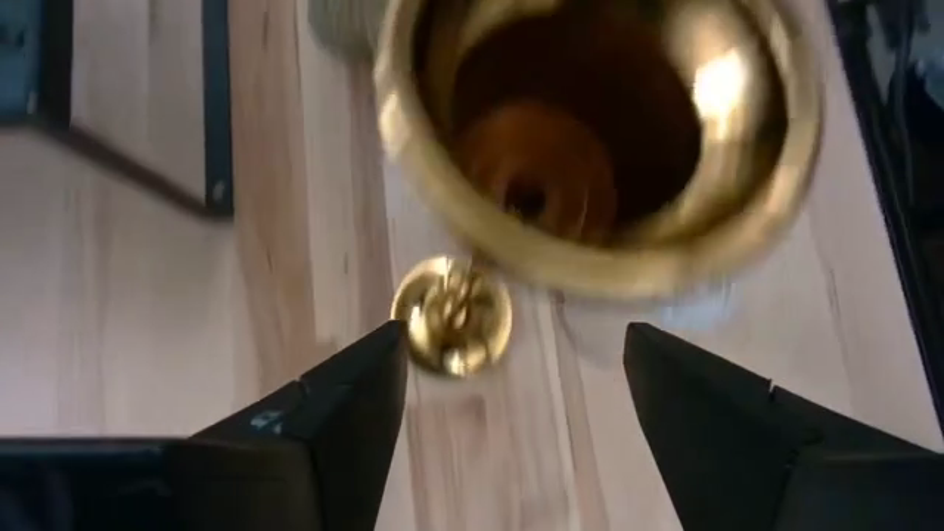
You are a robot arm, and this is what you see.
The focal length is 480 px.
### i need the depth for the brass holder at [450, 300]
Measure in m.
About 0.326m.

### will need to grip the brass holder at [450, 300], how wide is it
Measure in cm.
About 8.2cm, judging by the image.

